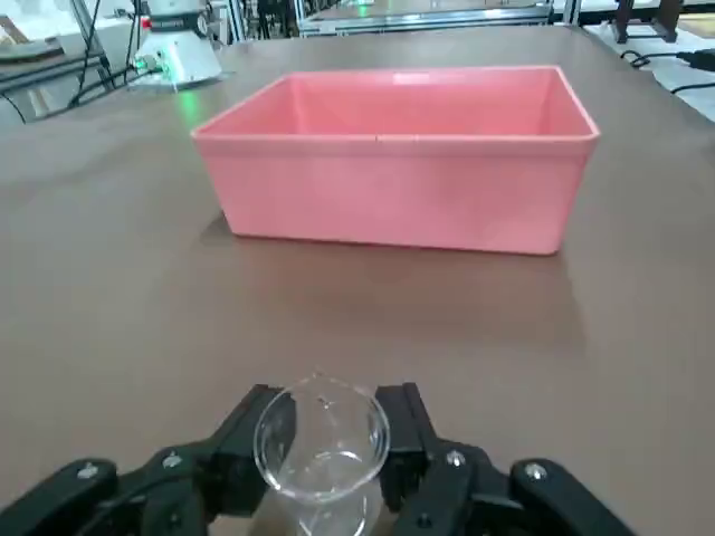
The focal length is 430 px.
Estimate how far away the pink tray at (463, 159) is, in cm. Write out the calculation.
True span ≈ 30.0 cm
Opposite edges: (205, 160), (585, 160)
Span in pixels = 585 − 205 = 380 px
Distance from the camera = focal length × true span ÷ span in pixels = 430 × 30.0 ÷ 380 = 33.9 cm
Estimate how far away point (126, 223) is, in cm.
46.2
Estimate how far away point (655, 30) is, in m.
1.143
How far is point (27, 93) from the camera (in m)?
1.569
